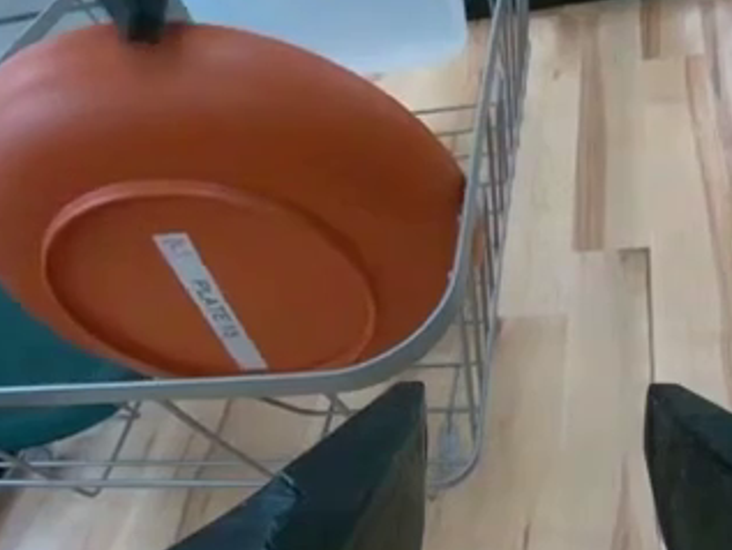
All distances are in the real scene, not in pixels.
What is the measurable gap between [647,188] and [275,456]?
0.259 metres

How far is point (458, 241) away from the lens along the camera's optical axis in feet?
0.793

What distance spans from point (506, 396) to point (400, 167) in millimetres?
166

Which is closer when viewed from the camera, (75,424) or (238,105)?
(238,105)

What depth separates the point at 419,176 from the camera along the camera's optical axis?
24.9 cm

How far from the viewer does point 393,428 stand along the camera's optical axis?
0.287 feet

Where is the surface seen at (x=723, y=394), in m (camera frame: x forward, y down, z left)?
(0.325, 0.055, -0.165)

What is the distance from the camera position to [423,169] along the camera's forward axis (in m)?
0.250

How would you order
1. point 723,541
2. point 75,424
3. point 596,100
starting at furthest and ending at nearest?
point 596,100
point 75,424
point 723,541

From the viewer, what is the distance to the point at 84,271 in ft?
0.853

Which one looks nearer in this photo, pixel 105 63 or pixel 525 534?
pixel 105 63

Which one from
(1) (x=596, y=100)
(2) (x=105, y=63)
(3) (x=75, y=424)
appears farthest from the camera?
(1) (x=596, y=100)

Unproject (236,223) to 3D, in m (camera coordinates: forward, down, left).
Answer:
(0.237, -0.016, 0.038)

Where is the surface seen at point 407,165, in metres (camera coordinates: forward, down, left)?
(0.247, -0.036, -0.014)

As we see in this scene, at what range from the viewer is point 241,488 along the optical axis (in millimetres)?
386

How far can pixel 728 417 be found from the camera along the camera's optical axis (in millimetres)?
86

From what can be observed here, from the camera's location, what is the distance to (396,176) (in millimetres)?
245

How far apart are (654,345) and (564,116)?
20.3 cm

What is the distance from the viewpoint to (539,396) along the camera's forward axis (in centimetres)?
36.0

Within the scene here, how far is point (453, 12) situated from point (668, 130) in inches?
6.13

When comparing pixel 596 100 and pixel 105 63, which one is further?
pixel 596 100

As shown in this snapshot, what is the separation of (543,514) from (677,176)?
223 millimetres
